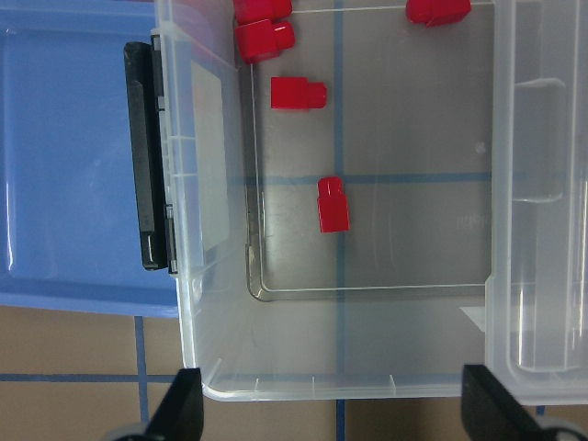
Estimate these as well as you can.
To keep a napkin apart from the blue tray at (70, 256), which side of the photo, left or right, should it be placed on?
right

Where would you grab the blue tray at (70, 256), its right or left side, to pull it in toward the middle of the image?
right

